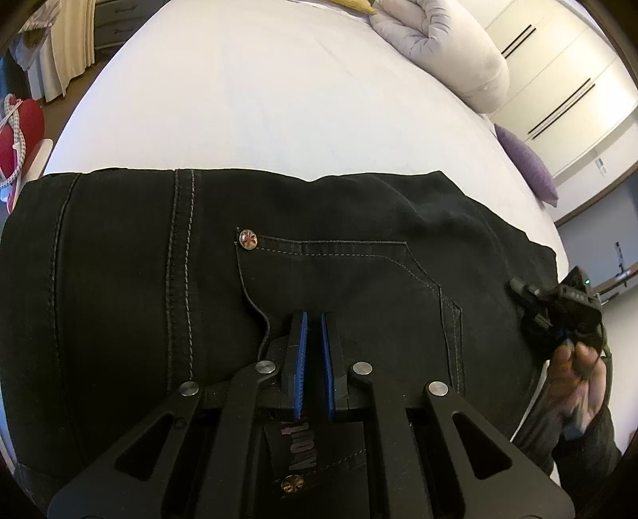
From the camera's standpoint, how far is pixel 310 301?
0.129 metres

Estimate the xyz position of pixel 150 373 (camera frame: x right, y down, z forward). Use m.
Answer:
(-0.070, 0.048, 0.081)

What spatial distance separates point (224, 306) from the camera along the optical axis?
108 millimetres

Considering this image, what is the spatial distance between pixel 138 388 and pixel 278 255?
9.8cm

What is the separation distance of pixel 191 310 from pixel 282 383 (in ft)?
0.174

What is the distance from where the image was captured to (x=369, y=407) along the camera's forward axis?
2.64 inches

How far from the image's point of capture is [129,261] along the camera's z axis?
3.59 inches

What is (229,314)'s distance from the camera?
10.7 cm

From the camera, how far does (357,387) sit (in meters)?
0.076

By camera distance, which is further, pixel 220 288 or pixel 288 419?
pixel 220 288

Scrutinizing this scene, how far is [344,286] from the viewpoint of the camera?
0.455 ft

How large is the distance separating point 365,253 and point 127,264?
133 mm

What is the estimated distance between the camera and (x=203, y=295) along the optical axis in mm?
104

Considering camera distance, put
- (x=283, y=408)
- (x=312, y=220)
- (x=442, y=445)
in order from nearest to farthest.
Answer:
(x=442, y=445), (x=283, y=408), (x=312, y=220)

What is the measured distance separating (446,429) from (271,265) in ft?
0.349

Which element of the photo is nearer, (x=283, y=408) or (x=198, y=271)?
(x=283, y=408)

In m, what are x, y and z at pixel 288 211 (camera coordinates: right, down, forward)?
(-0.014, -0.029, 0.138)

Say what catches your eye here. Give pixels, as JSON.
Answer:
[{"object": "metal rivet", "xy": [247, 238]}, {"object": "white-sheeted bed", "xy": [279, 100]}]
